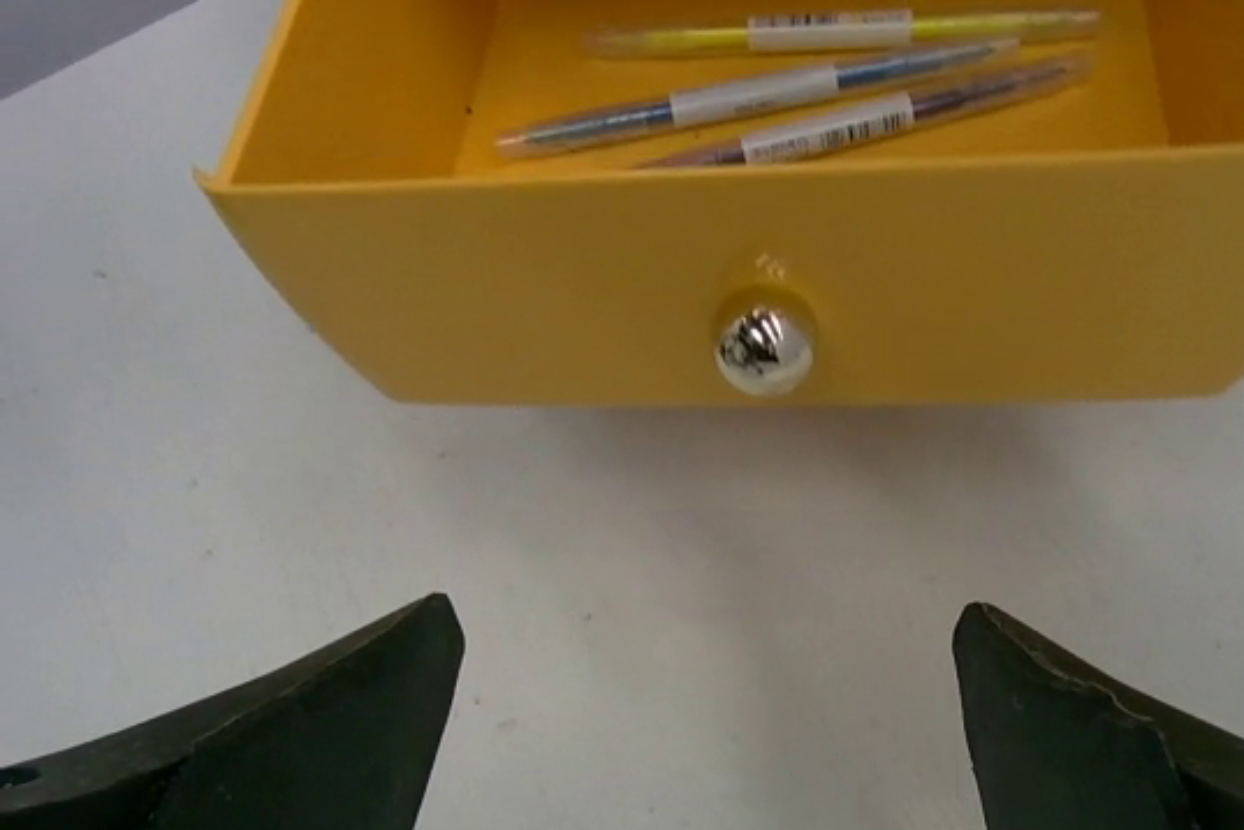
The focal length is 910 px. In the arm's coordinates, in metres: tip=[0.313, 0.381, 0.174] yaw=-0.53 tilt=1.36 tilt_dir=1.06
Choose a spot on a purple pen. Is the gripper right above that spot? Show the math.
Purple pen: pixel (883, 117)
Spot straight below the gripper: (778, 795)
Error right in the image: about 0.041 m
Error up in the image: about 0.164 m
Image right, in the arm's axes = (cos(yaw), sin(yaw)) = (cos(-0.53), sin(-0.53)) = (0.863, -0.506)
Image up, in the arm's axes = (-sin(yaw), cos(yaw)) = (0.506, 0.863)
Move = error right * image right + error up * image up = 0.041 * (0.863, -0.506) + 0.164 * (0.506, 0.863) = (0.118, 0.121) m
Goal = tip + move = (0.313, 0.381) + (0.118, 0.121) = (0.431, 0.502) m
Length of the move = sqrt(0.118^2 + 0.121^2) = 0.169 m
Lined up (within 0.02 m)? 0.169 >= 0.02, so no
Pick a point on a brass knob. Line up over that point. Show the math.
Brass knob: pixel (765, 353)
Spot straight below the gripper: (778, 795)
Error right in the image: about 0.009 m
Error up in the image: about 0.063 m
Image right, in the arm's axes = (cos(yaw), sin(yaw)) = (cos(-0.53), sin(-0.53)) = (0.863, -0.506)
Image up, in the arm's axes = (-sin(yaw), cos(yaw)) = (0.506, 0.863)
Move = error right * image right + error up * image up = 0.009 * (0.863, -0.506) + 0.063 * (0.506, 0.863) = (0.040, 0.050) m
Goal = tip + move = (0.313, 0.381) + (0.040, 0.050) = (0.353, 0.431) m
Length of the move = sqrt(0.040^2 + 0.050^2) = 0.064 m
Lined up before the move (within 0.02 m)? 0.064 >= 0.02, so no
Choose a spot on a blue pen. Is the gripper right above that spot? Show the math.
Blue pen: pixel (765, 93)
Spot straight below the gripper: (778, 795)
Error right in the image: about 0.008 m
Error up in the image: about 0.173 m
Image right, in the arm's axes = (cos(yaw), sin(yaw)) = (cos(-0.53), sin(-0.53)) = (0.863, -0.506)
Image up, in the arm's axes = (-sin(yaw), cos(yaw)) = (0.506, 0.863)
Move = error right * image right + error up * image up = 0.008 * (0.863, -0.506) + 0.173 * (0.506, 0.863) = (0.094, 0.145) m
Goal = tip + move = (0.313, 0.381) + (0.094, 0.145) = (0.407, 0.526) m
Length of the move = sqrt(0.094^2 + 0.145^2) = 0.173 m
Lined up (within 0.02 m)? 0.173 >= 0.02, so no
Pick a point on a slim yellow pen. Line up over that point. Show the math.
Slim yellow pen: pixel (821, 33)
Spot straight below the gripper: (778, 795)
Error right in the image: about 0.024 m
Error up in the image: about 0.194 m
Image right, in the arm's axes = (cos(yaw), sin(yaw)) = (cos(-0.53), sin(-0.53)) = (0.863, -0.506)
Image up, in the arm's axes = (-sin(yaw), cos(yaw)) = (0.506, 0.863)
Move = error right * image right + error up * image up = 0.024 * (0.863, -0.506) + 0.194 * (0.506, 0.863) = (0.119, 0.155) m
Goal = tip + move = (0.313, 0.381) + (0.119, 0.155) = (0.432, 0.536) m
Length of the move = sqrt(0.119^2 + 0.155^2) = 0.195 m
Lined up before the move (within 0.02 m)? 0.195 >= 0.02, so no
